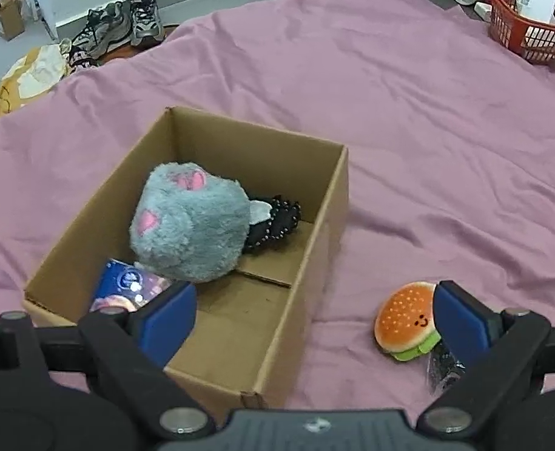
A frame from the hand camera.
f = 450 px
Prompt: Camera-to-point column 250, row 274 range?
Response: 35.6 cm

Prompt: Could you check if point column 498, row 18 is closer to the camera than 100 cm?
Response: yes

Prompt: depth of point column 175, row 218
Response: 28.8 cm

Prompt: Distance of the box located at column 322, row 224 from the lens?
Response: 28.1 cm

